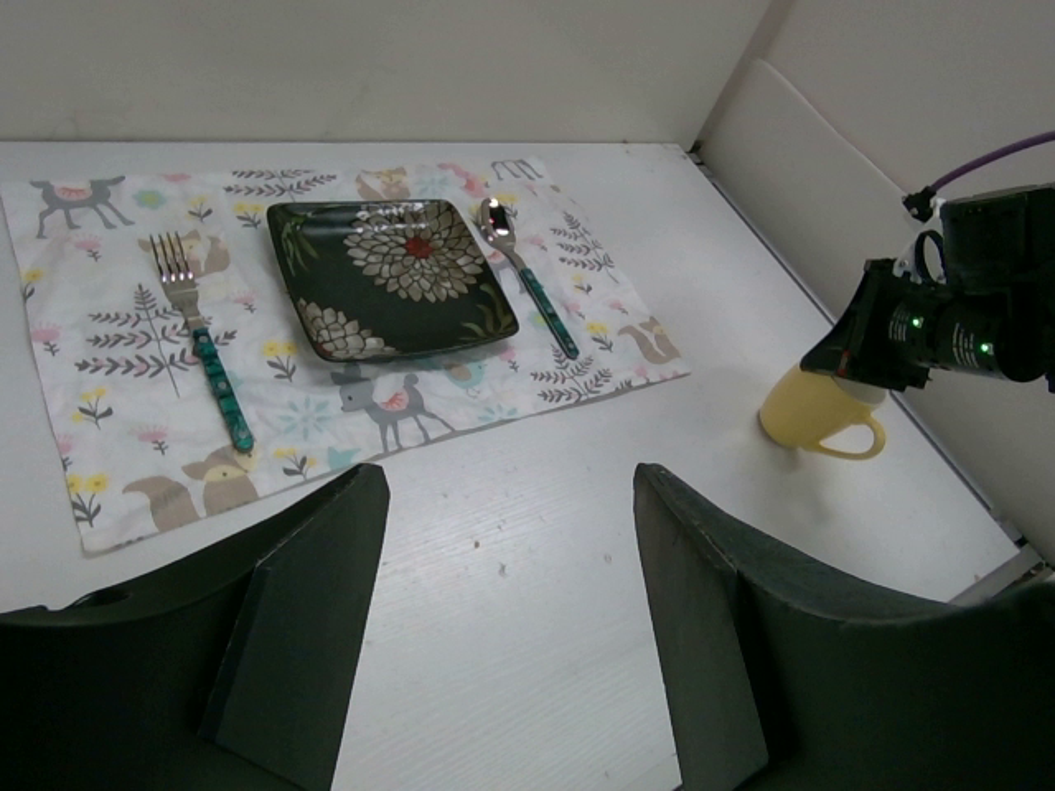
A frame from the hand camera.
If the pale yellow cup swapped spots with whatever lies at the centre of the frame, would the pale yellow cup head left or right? Left.
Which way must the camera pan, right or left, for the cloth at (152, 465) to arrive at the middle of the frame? Left.
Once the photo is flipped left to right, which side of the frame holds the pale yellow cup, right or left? Left.
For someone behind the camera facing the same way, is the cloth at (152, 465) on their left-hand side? Yes.
